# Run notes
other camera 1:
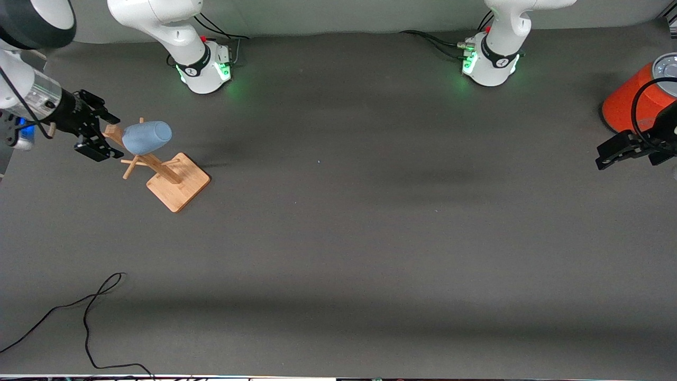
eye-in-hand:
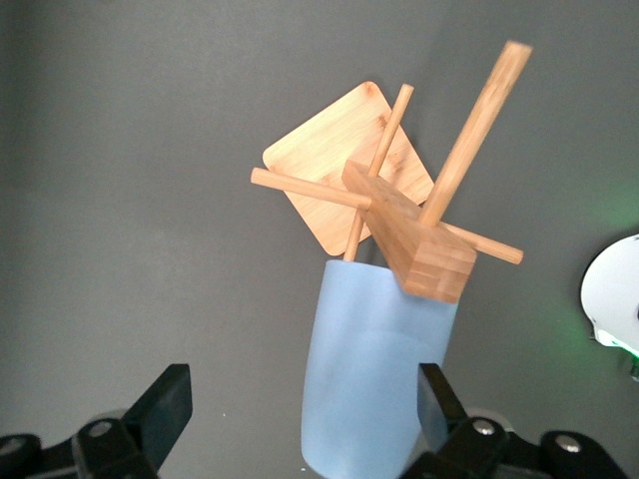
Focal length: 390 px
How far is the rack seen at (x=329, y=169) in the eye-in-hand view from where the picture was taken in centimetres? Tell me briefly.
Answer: I'd say 47.3 cm.
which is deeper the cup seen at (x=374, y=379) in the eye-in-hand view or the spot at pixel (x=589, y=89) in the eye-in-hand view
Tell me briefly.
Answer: I think the spot at pixel (x=589, y=89) in the eye-in-hand view.
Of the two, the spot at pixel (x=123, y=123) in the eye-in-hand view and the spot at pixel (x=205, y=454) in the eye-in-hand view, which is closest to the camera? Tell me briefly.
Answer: That's the spot at pixel (x=123, y=123) in the eye-in-hand view.
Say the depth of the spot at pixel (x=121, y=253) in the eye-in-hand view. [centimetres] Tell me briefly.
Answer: Depth: 50.4 cm.
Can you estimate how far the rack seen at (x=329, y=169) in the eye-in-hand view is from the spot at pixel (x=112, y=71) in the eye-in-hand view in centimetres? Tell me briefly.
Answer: Roughly 27.6 cm in a straight line.
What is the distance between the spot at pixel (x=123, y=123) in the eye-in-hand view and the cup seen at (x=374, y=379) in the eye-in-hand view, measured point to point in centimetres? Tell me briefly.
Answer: Roughly 43.2 cm in a straight line.
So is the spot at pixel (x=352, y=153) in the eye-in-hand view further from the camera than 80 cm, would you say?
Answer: no
